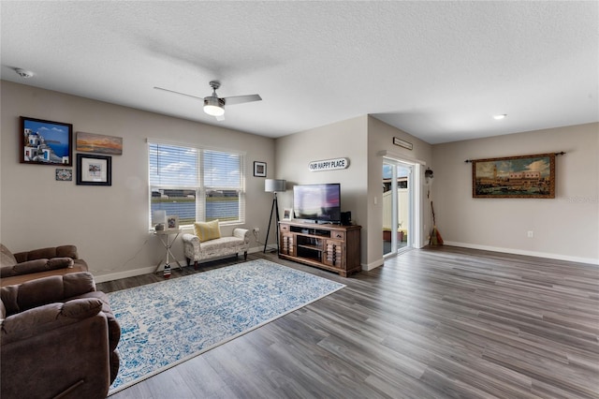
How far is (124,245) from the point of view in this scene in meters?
3.79

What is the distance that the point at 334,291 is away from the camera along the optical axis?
3246 mm

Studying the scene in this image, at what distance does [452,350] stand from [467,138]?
548 centimetres

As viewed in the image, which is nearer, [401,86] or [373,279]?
[401,86]

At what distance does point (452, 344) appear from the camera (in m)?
2.10

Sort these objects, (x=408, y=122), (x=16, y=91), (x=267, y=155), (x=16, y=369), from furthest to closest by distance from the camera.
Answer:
(x=267, y=155) → (x=408, y=122) → (x=16, y=91) → (x=16, y=369)

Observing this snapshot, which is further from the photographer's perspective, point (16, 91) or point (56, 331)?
point (16, 91)

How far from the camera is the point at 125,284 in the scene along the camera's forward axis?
3500 millimetres

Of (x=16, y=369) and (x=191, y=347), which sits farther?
(x=191, y=347)

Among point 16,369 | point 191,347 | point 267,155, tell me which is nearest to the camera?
point 16,369

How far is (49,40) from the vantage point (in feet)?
7.20

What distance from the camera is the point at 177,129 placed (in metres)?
4.35

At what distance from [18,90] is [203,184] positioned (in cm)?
261

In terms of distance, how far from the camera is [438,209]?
645 cm

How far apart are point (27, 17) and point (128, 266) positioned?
3.23 metres

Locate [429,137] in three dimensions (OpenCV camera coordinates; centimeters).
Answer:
(310, -149, 571)

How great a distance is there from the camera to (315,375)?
68.7 inches

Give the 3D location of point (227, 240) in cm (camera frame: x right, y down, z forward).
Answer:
(-137, 78, 457)

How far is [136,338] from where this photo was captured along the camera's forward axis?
2.18 metres

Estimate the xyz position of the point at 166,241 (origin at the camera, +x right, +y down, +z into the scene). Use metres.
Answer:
(-2.35, 0.74, 4.21)

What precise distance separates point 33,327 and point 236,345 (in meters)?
1.34

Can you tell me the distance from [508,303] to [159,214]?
197 inches

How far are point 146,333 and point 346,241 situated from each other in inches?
112
